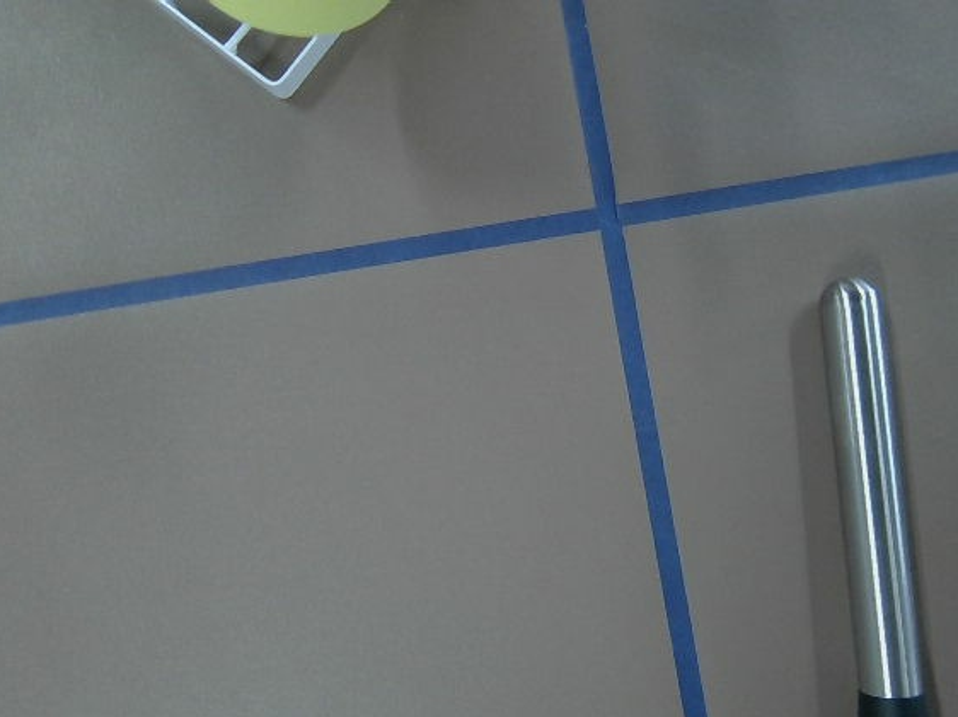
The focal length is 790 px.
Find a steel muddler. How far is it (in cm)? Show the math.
Pixel: (878, 545)
Edge pixels: (844, 537), (909, 531)
Size in the image = √((909 - 844)² + (537 - 531)²) = 65 px
Actual size ≈ 2.7 cm
Depth = focal length · actual size / size in the image = 790 · 2.7 / 65 = 32.8 cm
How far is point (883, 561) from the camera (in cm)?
34.0
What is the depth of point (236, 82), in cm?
33.8
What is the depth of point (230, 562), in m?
0.336
